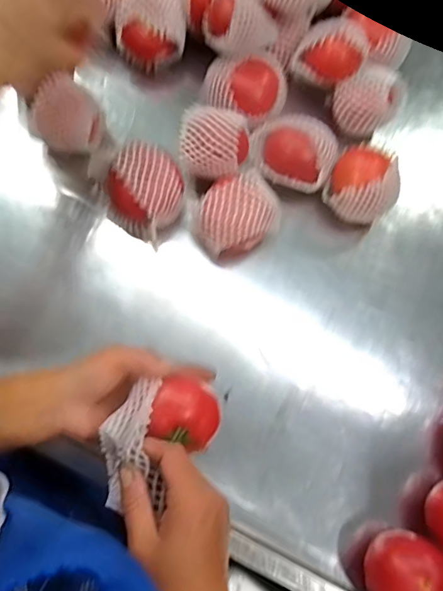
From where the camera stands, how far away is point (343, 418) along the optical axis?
0.518 meters

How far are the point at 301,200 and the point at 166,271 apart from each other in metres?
0.193

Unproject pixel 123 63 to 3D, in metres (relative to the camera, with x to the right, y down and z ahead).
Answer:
(-0.127, -0.299, 0.605)

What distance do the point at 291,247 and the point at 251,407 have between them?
20.1cm

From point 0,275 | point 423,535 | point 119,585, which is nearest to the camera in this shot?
point 119,585

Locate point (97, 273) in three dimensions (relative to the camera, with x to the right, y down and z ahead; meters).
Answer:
(-0.141, -0.025, 0.532)

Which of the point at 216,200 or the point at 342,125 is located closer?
the point at 216,200

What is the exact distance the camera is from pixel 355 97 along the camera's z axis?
22.01 inches

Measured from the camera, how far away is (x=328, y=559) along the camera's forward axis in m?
0.472

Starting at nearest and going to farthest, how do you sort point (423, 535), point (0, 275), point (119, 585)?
point (119, 585) → point (423, 535) → point (0, 275)

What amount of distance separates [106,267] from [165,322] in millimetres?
93

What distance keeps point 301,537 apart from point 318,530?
0.064 ft

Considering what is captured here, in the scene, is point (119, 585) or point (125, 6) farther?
point (125, 6)

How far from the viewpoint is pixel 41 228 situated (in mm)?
573

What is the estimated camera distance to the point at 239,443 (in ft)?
1.634

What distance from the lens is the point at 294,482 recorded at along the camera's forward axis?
0.498 m

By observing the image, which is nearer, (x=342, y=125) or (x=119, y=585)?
(x=119, y=585)

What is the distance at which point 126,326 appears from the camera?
526 mm

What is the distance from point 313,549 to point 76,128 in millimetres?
519

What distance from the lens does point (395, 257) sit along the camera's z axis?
57.1cm

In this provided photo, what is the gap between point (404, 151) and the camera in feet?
2.024

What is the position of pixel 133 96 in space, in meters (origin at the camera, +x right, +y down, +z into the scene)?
(-0.114, -0.258, 0.608)

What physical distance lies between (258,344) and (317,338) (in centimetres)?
6.9
